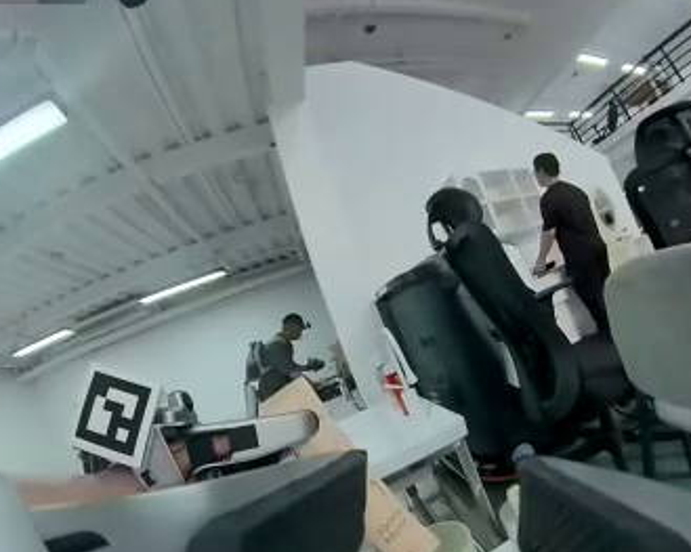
Prompt: Please estimate how far pixel (437,103) lies from pixel (219,198).
[A] 2.32 m
[B] 5.02 m
[C] 3.41 m
Response: A

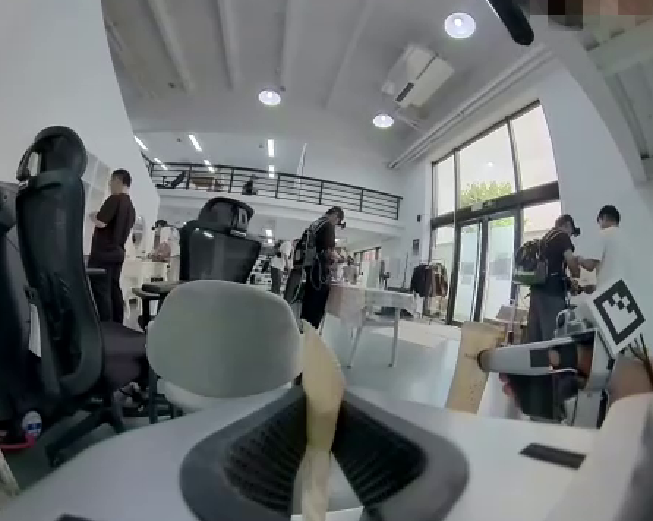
Prompt: Please estimate how far pixel (344,87) lies from pixel (429,98).
[A] 1.02 m
[B] 1.94 m
Response: B

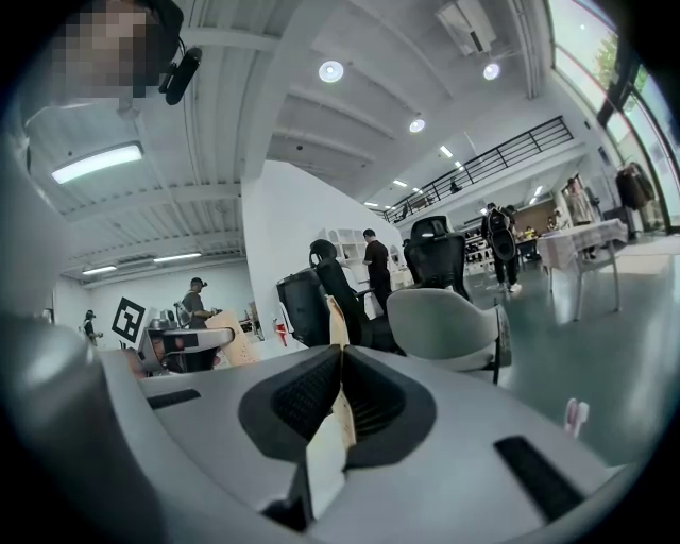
Prompt: Please estimate how far pixel (301,196) lies from pixel (411,141).
[A] 4.49 m
[B] 7.25 m
Response: A

